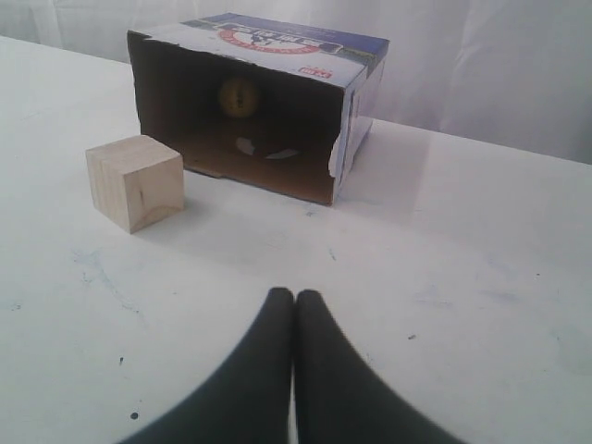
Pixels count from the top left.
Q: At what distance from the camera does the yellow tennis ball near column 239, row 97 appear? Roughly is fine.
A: About 0.63 m
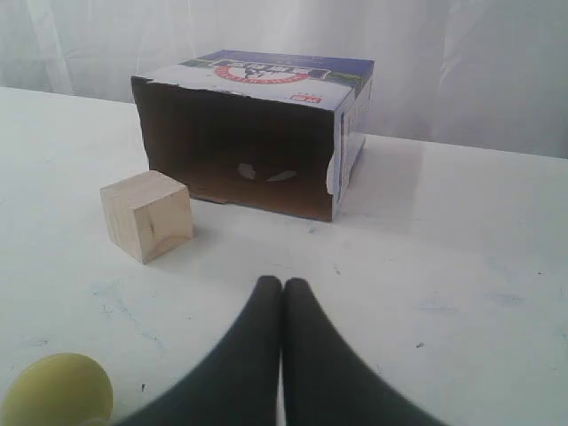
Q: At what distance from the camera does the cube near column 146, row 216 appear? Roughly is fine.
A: About 0.41 m
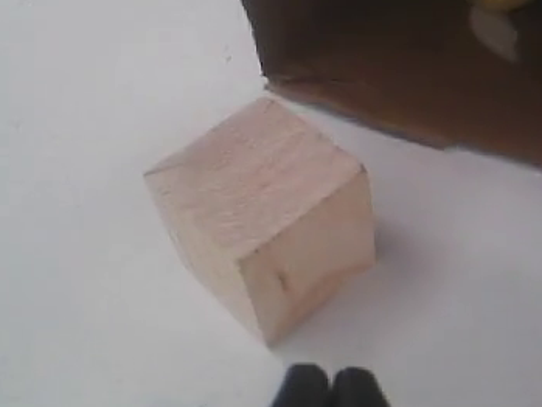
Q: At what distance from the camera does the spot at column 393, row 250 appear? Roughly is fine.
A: About 0.33 m
